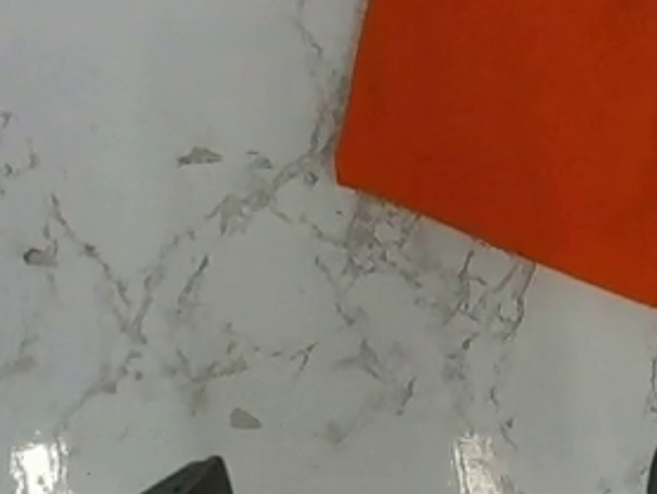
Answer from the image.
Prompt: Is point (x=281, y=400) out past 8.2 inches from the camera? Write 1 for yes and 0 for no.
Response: 1

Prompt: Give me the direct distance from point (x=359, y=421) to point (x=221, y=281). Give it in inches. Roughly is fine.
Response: 3

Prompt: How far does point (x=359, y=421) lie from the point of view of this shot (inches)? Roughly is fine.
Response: 13

